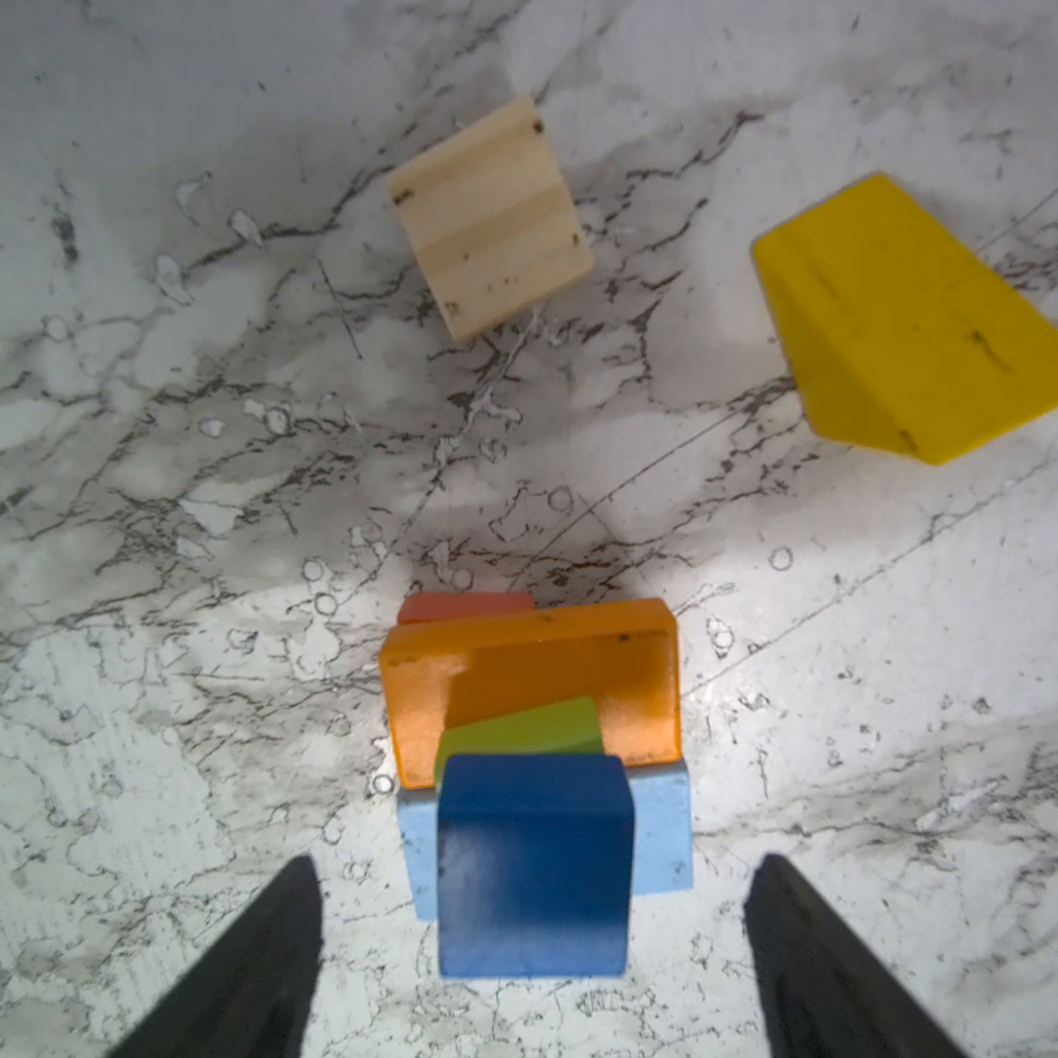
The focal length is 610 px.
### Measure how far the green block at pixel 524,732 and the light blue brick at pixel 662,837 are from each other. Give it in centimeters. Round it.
4 centimeters

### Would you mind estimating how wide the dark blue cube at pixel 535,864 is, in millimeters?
30 millimeters

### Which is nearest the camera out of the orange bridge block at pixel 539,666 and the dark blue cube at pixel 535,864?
the dark blue cube

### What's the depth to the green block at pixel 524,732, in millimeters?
111 millimeters

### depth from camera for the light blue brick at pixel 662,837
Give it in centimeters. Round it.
13 centimeters

